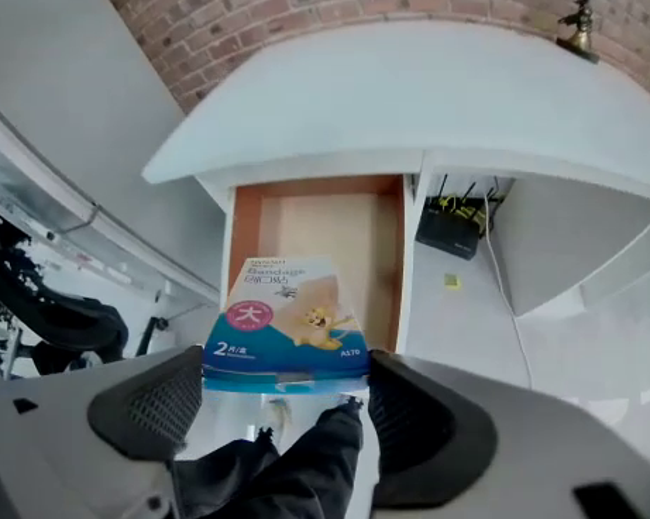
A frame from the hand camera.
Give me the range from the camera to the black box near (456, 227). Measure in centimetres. Around 91 cm.
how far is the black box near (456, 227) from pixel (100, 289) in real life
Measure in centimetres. Around 172 cm.
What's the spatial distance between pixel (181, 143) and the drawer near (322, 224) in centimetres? Around 29 cm.
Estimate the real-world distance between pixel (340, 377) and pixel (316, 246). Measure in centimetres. Around 33 cm.
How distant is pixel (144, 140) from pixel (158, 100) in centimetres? Around 17 cm.
